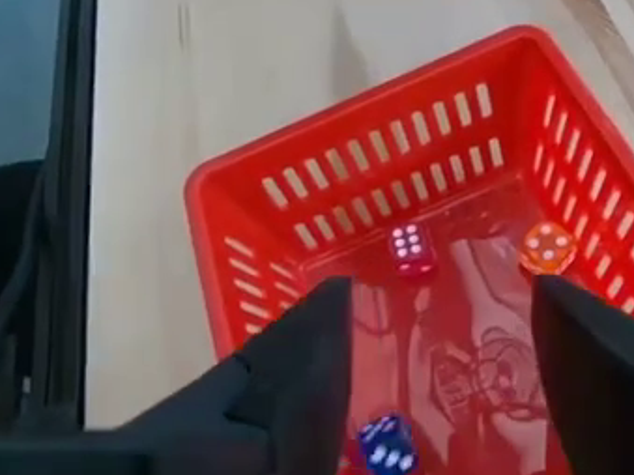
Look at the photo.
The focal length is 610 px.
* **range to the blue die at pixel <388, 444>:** 18 cm
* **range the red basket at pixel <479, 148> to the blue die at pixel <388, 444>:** 10 cm
